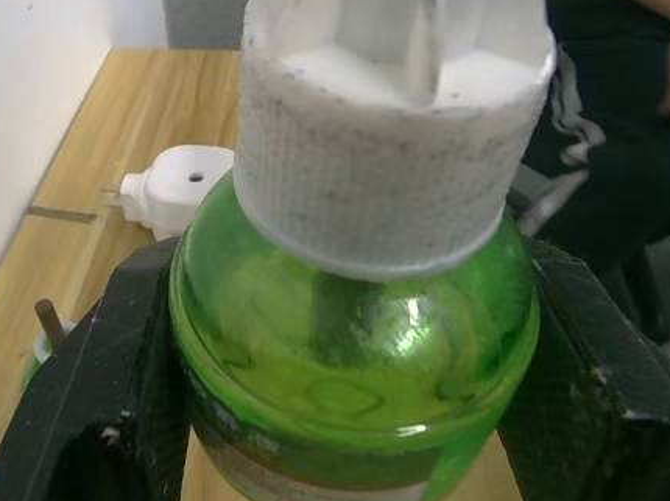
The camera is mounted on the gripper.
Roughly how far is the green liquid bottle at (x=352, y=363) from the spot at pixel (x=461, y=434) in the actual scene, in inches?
0.6 inches
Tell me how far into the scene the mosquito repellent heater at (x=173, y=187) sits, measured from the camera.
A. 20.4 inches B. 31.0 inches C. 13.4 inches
C. 13.4 inches
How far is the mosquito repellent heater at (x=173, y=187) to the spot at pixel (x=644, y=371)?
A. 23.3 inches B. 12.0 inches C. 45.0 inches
B. 12.0 inches
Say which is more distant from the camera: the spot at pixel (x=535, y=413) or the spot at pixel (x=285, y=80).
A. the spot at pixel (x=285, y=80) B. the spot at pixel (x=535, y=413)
B. the spot at pixel (x=535, y=413)
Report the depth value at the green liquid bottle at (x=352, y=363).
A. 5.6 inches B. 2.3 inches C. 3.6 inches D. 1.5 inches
B. 2.3 inches
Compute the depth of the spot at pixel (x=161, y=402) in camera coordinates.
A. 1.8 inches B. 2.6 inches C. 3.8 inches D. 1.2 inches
B. 2.6 inches
